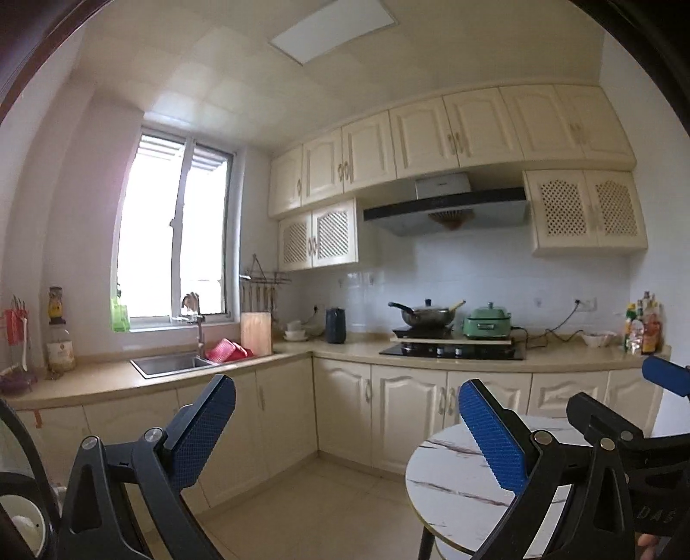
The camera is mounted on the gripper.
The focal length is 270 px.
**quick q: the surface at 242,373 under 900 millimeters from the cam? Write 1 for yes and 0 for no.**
0

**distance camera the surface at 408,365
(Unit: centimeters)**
About 151.7 centimeters.

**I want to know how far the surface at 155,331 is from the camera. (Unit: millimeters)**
About 1497 millimeters.

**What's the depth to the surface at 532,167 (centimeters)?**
About 125.4 centimeters.

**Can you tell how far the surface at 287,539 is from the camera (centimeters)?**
About 98.0 centimeters.

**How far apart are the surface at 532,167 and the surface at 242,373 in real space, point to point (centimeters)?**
About 209.7 centimeters.

